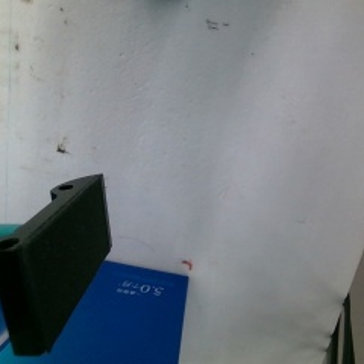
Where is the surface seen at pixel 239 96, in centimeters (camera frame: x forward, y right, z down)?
(24.0, 4.2, -6.3)

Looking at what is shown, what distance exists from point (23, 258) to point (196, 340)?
274 mm

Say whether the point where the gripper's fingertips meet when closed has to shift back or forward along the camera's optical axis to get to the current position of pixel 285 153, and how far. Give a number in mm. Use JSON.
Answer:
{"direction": "forward", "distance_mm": 137}

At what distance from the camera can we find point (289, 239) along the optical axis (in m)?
0.267

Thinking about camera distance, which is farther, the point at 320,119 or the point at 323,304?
the point at 323,304

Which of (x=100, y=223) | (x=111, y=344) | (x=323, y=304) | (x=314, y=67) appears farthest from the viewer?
(x=323, y=304)

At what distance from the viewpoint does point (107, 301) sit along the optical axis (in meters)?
0.236

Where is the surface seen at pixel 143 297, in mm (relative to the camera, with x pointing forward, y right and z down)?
(246, -27, 85)

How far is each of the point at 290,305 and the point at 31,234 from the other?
0.881ft

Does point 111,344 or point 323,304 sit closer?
point 111,344

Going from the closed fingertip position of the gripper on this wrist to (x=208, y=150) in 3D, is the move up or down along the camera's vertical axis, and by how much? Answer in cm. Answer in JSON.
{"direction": "up", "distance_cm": 3.1}

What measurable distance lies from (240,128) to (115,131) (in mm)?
93

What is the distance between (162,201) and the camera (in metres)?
0.268

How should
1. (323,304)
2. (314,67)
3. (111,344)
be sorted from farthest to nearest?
1. (323,304)
2. (314,67)
3. (111,344)

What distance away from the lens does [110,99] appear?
249 millimetres

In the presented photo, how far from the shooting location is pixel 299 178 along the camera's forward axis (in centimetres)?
25.2

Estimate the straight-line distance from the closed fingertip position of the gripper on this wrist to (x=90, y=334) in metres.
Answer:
0.149

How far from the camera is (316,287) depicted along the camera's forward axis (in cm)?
27.7

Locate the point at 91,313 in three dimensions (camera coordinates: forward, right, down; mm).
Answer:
(222, -58, 85)

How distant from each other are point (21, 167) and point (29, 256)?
224mm

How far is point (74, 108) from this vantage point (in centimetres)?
25.3

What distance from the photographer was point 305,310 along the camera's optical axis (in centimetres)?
28.5

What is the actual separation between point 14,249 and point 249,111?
205mm

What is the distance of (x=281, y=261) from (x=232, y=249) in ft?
0.142

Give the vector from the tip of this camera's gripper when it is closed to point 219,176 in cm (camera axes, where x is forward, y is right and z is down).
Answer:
(14.6, 0.6, -1.2)

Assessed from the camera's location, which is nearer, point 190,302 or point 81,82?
point 81,82

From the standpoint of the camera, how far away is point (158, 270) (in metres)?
0.285
